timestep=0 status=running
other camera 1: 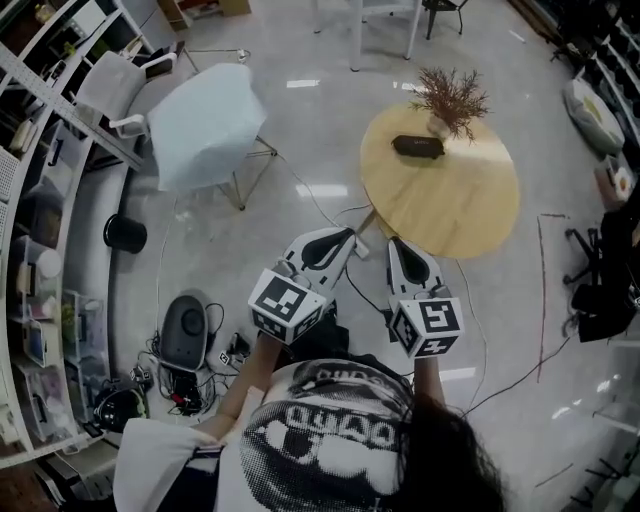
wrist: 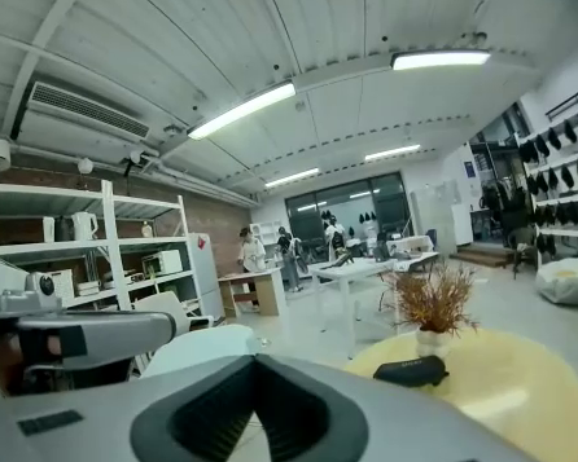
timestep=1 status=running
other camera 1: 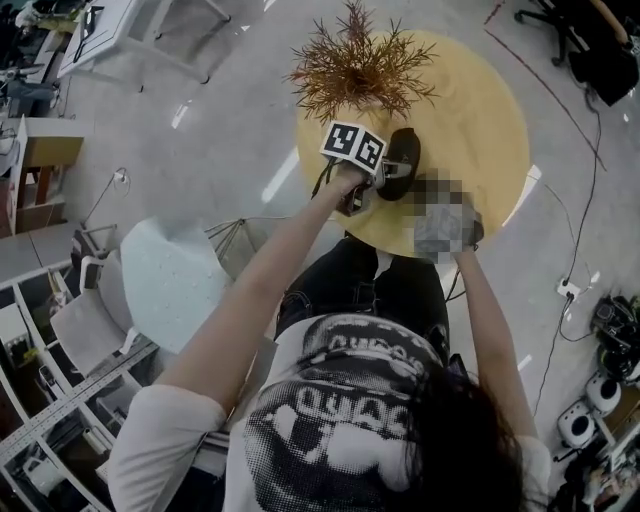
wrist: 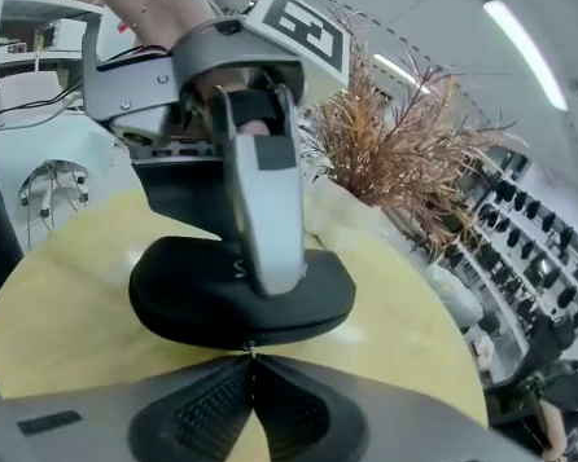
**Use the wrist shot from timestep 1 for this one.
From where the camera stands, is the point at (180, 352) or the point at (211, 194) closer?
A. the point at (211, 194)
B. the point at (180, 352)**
B

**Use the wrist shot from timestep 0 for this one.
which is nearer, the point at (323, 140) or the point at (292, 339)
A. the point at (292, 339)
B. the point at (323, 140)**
A

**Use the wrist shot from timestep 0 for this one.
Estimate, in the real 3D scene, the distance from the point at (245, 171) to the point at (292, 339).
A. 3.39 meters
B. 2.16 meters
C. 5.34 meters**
A

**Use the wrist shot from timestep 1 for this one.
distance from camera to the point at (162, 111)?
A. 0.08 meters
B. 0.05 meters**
A

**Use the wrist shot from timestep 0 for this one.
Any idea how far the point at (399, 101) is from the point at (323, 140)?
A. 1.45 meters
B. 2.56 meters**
A

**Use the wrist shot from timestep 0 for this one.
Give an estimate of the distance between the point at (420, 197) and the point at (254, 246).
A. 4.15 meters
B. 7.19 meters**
A

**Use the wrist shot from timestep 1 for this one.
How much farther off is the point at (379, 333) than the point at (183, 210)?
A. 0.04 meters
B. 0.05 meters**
B

